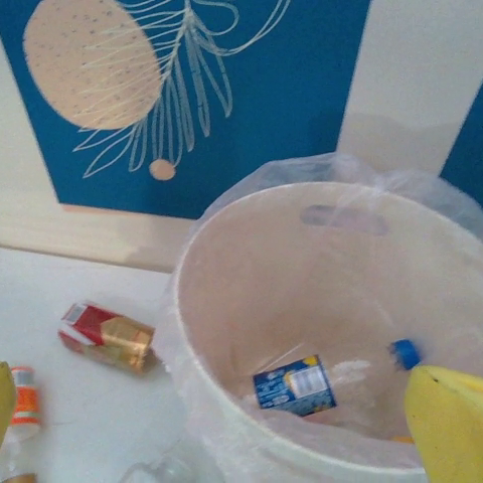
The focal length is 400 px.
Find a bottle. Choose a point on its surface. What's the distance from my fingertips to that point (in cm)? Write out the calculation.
Where the fingertips would meet: at (208, 382), depth: about 9.4 cm
Bottle: at (347, 376), depth: about 41.5 cm
Ahead = object depth - fingertip depth = 41.5 - 9.4 = 32.1 cm
Right of the fingertips: about 15.1 cm
Down from the fingertips: about 10.9 cm
Total distance = sqrt(ahead^2 + right^2 + down^2) = sqrt(32.1^2 + 15.1^2 + 10.9^2) = 37.1 cm
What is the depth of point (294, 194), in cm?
39.1
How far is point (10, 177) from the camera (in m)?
0.636
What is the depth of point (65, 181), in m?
0.616
